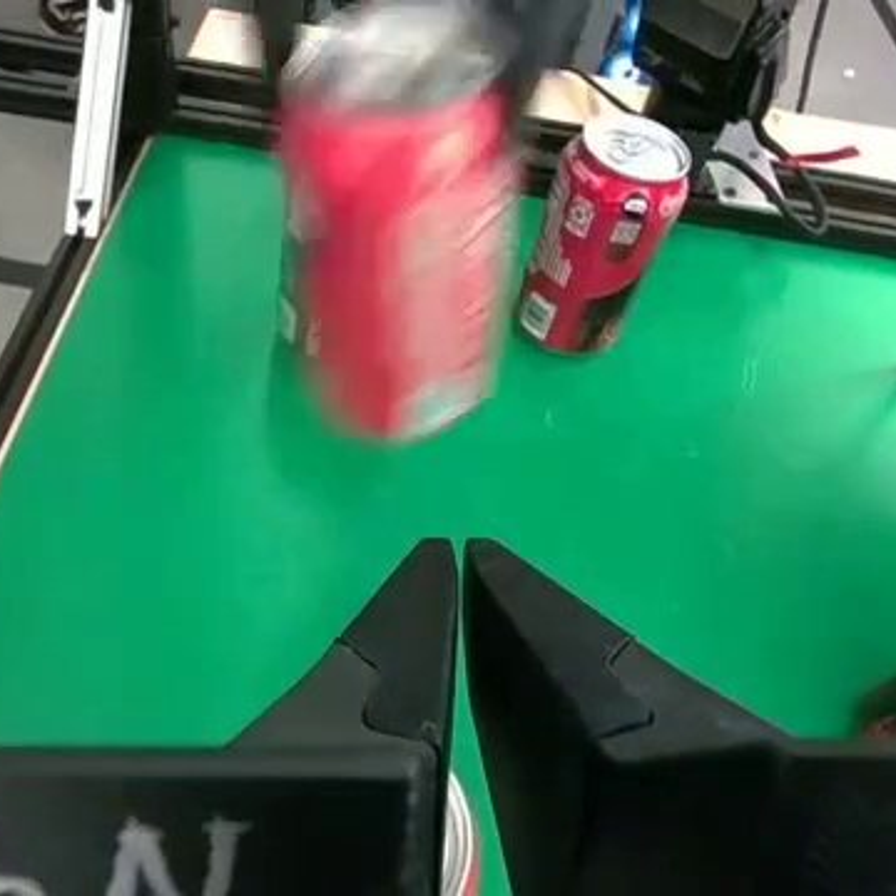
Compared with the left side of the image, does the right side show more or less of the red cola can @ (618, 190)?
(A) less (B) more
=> B
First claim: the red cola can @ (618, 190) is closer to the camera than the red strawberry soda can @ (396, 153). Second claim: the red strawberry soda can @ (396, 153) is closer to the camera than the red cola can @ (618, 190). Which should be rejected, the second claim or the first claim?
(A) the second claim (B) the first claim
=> B
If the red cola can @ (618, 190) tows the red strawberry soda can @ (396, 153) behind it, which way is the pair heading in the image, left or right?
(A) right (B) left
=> A
